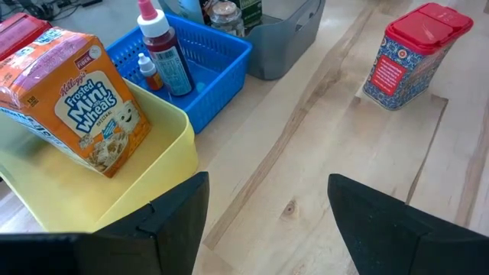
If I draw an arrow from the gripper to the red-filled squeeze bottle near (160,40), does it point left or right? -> left
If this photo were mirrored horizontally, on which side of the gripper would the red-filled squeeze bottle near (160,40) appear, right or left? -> right
